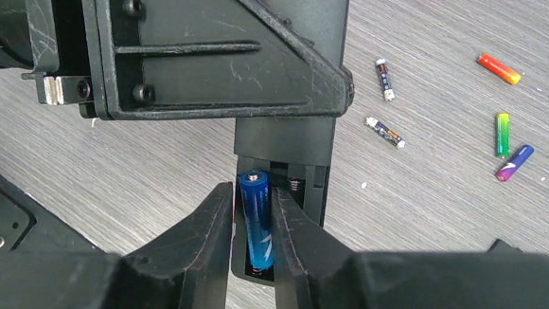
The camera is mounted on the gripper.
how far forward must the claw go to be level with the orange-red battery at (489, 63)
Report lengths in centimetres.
22.2 cm
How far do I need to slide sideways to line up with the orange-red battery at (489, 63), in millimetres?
235 mm right
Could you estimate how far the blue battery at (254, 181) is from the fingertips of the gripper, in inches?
0.5 in
